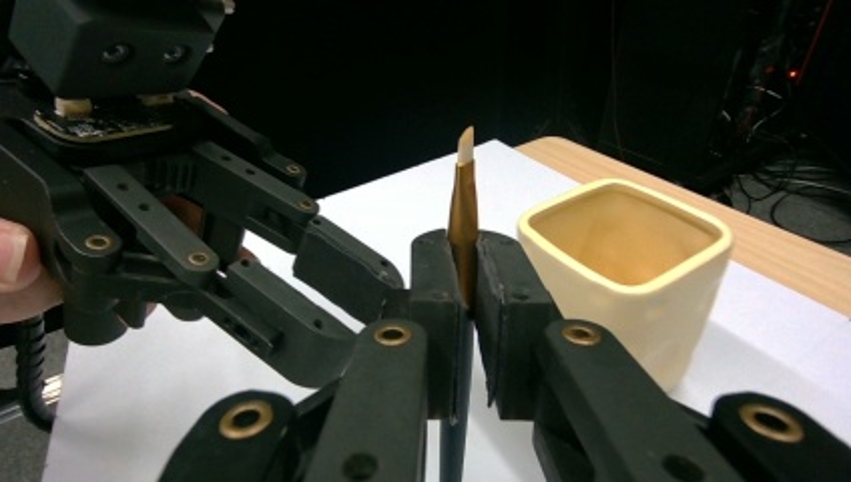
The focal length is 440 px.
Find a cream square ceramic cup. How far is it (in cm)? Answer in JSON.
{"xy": [627, 252], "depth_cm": 26.8}
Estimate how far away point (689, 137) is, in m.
1.40
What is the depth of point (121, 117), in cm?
14.5
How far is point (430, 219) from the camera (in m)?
0.45
